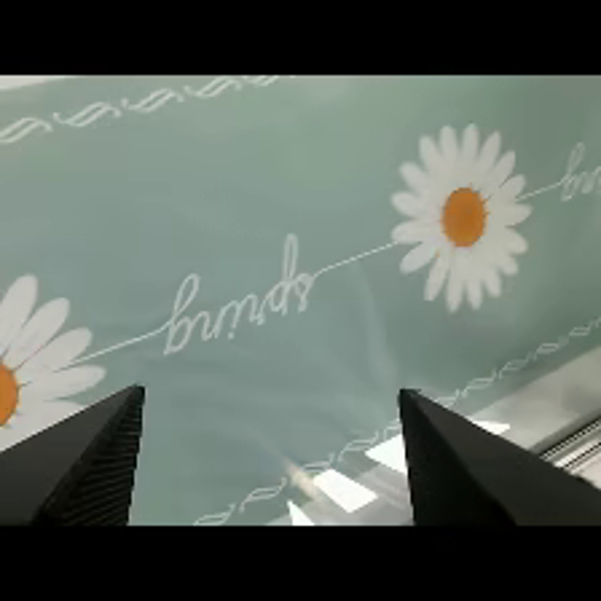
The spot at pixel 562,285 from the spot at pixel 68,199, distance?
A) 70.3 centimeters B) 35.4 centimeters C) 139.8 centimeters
B

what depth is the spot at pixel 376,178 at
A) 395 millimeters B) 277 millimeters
A

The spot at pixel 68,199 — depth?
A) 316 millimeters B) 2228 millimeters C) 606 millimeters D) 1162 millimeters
A

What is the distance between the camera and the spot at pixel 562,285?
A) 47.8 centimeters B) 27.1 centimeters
A

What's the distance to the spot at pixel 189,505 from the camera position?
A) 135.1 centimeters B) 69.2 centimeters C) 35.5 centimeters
C

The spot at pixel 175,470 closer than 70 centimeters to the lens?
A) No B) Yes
B

